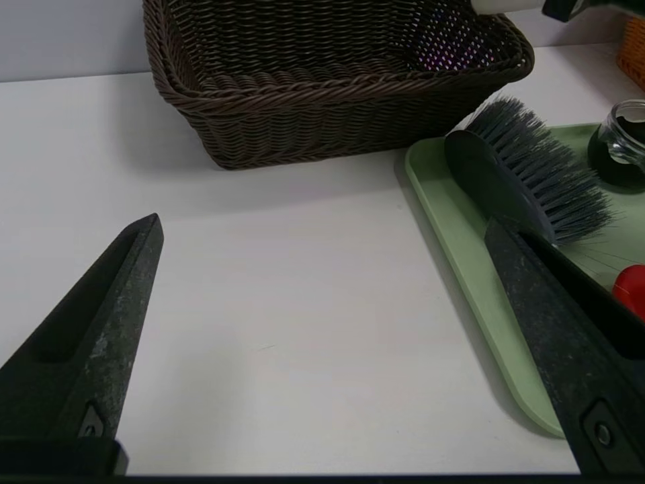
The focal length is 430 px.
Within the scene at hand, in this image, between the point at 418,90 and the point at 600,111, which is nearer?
the point at 418,90

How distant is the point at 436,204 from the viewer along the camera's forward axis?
1.241 ft

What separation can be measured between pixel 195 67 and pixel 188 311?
26.3 centimetres

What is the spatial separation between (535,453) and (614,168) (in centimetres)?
26.2

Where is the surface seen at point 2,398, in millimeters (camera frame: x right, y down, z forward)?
(-49, 24, 61)

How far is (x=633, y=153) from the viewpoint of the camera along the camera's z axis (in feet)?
1.254

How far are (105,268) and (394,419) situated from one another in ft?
0.747

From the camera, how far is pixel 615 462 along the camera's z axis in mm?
76

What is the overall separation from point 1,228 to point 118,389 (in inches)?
12.81

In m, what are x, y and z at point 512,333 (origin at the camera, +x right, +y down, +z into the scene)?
(0.130, 0.063, 0.311)

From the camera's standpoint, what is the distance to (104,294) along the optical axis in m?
0.083

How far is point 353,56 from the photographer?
484mm

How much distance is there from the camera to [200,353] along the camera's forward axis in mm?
282

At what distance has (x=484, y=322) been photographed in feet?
1.000

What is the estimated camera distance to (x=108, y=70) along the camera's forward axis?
1.478ft

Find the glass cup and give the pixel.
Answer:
[644,144]

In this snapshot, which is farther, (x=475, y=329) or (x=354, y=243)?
(x=354, y=243)

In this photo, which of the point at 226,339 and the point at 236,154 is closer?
the point at 226,339
